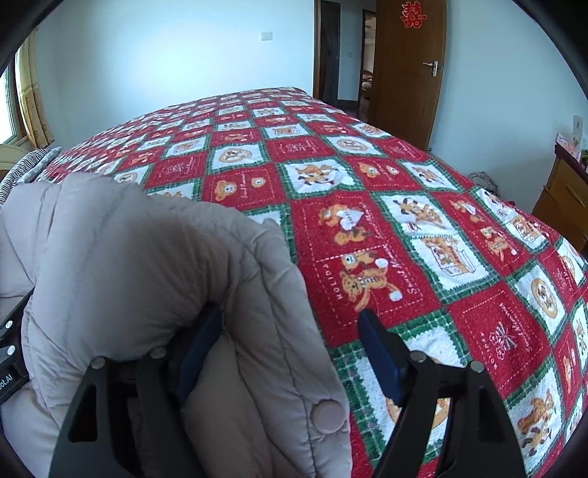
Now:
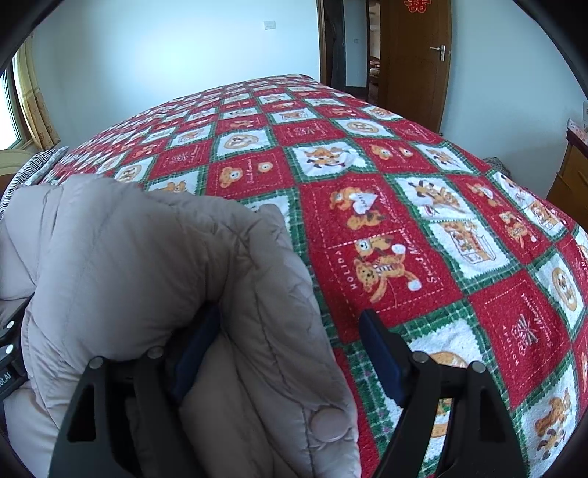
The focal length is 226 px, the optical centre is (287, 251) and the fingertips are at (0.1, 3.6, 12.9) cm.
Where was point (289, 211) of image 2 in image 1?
[280, 226]
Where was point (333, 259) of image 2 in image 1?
[320, 271]
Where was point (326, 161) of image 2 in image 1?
[316, 178]
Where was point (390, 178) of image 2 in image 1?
[376, 196]
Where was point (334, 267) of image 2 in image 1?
[322, 279]
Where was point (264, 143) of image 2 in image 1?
[258, 158]
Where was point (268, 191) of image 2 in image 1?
[261, 206]
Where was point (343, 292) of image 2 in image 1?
[330, 301]
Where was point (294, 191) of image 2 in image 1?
[285, 207]
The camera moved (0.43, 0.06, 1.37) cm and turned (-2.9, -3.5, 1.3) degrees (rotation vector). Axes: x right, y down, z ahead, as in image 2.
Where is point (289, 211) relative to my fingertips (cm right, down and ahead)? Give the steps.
Match in image 1: (280, 226)
Lens distortion: small
Without the rotation = (280, 226) rotated by (2.9, 3.5, -1.3) degrees = (293, 214)
Disparity in x = 293 - 289 = 4 px, too small to triangulate
Depth ≈ 18.7 cm
Right of the camera = (x - centre x) · depth / focal length = (289 - 287) · 18.7 / 226 = 0.2 cm
Down from the camera = (y - centre y) · depth / focal length = (211 - 251) · 18.7 / 226 = -3.3 cm
From the fingertips = (right, down, depth) - fingertips = (0.2, -3.3, 18.7) - (0.1, 3.6, 12.9) = (0.1, -6.9, 5.8) cm
Is that point where the fingertips would close? no
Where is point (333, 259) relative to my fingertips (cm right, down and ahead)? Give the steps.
Match in image 1: (320, 271)
Lens distortion: small
Without the rotation = (320, 271) rotated by (2.9, 3.5, -1.3) degrees = (334, 259)
Disparity in x = 334 - 333 = 1 px, too small to triangulate
Depth ≈ 15.2 cm
Right of the camera = (x - centre x) · depth / focal length = (333 - 287) · 15.2 / 226 = 3.1 cm
Down from the camera = (y - centre y) · depth / focal length = (259 - 251) · 15.2 / 226 = 0.5 cm
From the fingertips = (right, down, depth) - fingertips = (3.1, 0.5, 15.2) - (0.1, 3.6, 12.9) = (3.0, -3.1, 2.3) cm
Is that point where the fingertips would close? no
